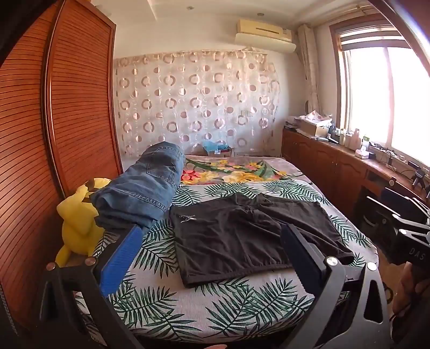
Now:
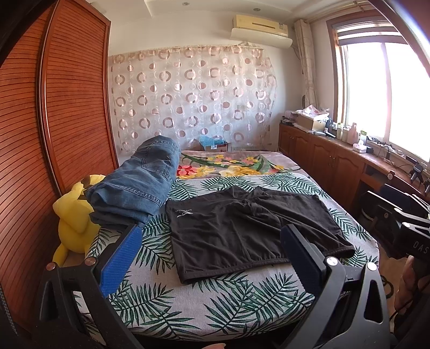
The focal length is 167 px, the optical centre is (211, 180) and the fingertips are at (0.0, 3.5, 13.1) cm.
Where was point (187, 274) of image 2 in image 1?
[190, 278]
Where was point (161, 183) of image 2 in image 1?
[165, 189]
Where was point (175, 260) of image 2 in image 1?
[178, 264]
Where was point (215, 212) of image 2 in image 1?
[218, 218]
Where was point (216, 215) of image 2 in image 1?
[219, 222]
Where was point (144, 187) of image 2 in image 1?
[149, 193]
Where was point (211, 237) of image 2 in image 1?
[213, 243]
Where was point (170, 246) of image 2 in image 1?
[173, 251]
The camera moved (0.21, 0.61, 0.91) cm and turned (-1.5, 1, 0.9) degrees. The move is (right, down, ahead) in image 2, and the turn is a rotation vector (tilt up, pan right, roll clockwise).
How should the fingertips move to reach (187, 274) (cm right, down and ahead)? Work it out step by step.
Same point in image 1: (190, 278)
Lens distortion: too large to triangulate
Depth ≈ 23.5 cm
Right of the camera ≈ -3.8 cm
Down from the camera ≈ 15.1 cm
Offset = (right, down, depth) - fingertips = (-3.8, 15.1, 23.5) - (0.0, 3.5, 13.1) = (-3.8, 11.6, 10.4) cm
Between the fingers? no
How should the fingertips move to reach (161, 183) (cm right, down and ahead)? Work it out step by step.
Same point in image 1: (165, 189)
Lens distortion: small
With the camera's turn undone = (165, 189) rotated by (1.5, -1, -0.9) degrees = (162, 185)
Shift in y = 185 - 183 = 2 px, too small to triangulate
Depth ≈ 36.9 cm
Right of the camera ≈ -11.4 cm
Down from the camera ≈ 0.7 cm
Offset = (right, down, depth) - fingertips = (-11.4, 0.7, 36.9) - (0.0, 3.5, 13.1) = (-11.4, -2.8, 23.8) cm
Between the fingers? no
